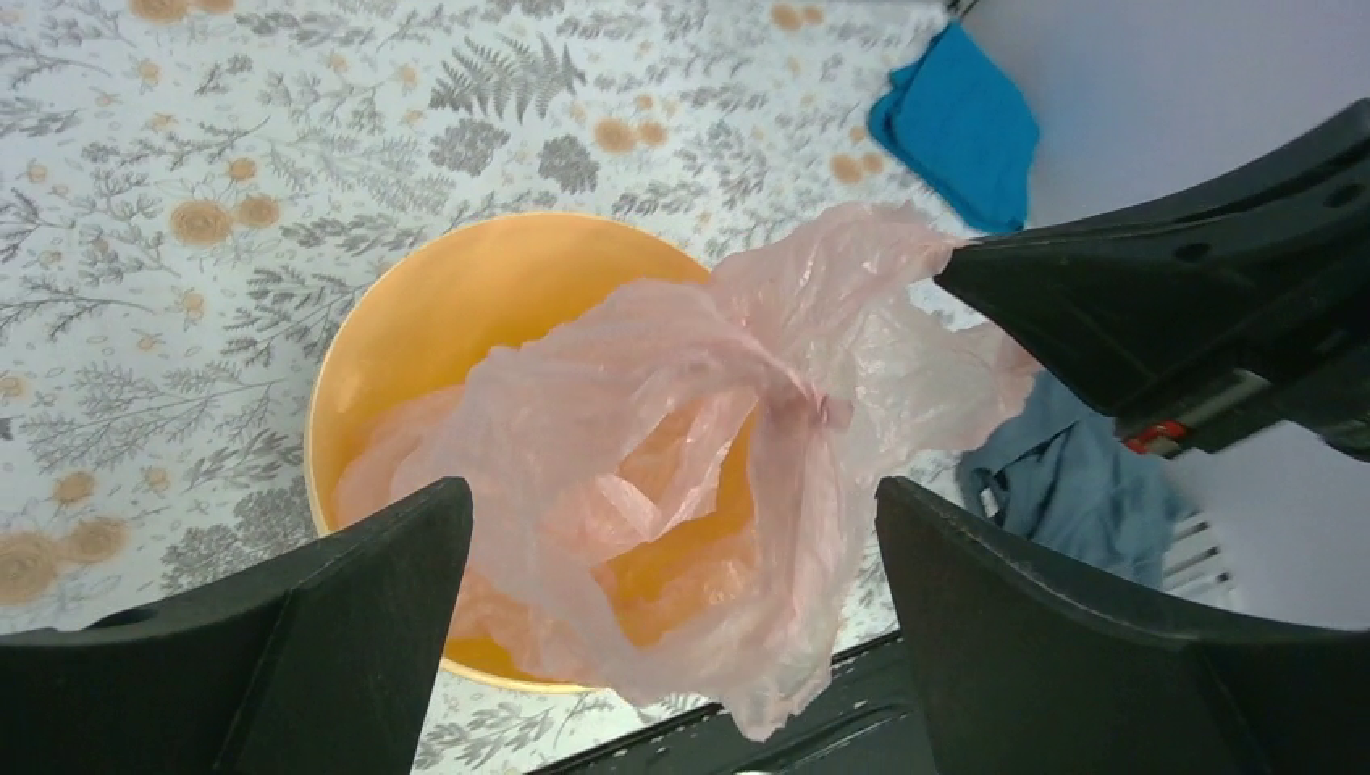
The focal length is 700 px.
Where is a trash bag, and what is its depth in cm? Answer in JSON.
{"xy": [616, 448], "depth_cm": 26.0}
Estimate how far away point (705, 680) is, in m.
0.246
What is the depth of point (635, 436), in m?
0.258
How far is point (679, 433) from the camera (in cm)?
28.8
